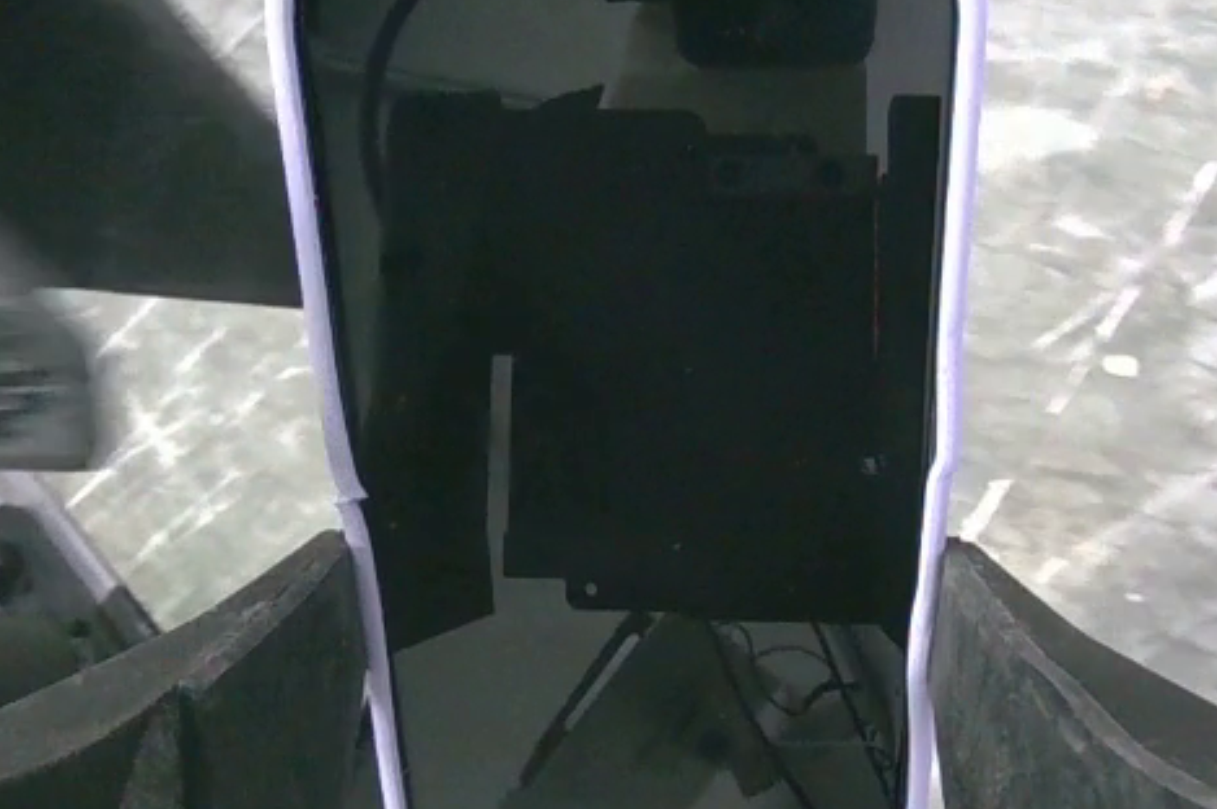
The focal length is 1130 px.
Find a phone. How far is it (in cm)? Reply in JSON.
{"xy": [626, 68], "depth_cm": 11.7}
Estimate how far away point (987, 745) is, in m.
0.115
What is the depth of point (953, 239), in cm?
12.4
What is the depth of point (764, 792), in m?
0.152
